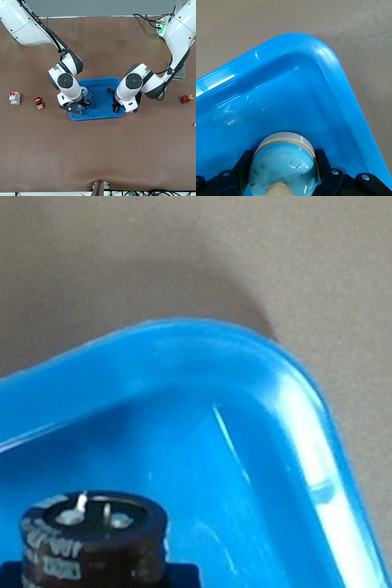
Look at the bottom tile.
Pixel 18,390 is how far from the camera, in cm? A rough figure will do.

14 cm

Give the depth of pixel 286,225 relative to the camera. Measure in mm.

175 mm

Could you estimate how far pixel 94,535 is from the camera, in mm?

131 mm

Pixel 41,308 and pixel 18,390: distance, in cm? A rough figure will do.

4 cm

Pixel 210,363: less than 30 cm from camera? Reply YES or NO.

YES

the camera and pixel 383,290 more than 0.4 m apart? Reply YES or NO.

NO

